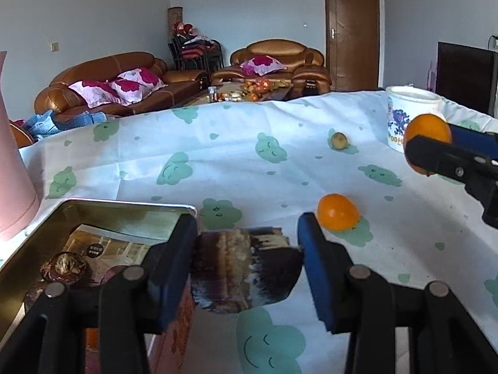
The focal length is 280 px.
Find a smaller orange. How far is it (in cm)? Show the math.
Location: (337, 213)
Edge pixels: (338, 193), (338, 232)
Size in the image = 232 − 193 = 39 px
True size ≈ 3.6 cm
Distance = focal length × true size / size in the image = 280 × 3.6 / 39 = 25.8 cm
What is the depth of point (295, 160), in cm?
39.5
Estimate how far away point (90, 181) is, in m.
0.34
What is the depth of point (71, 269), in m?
0.17
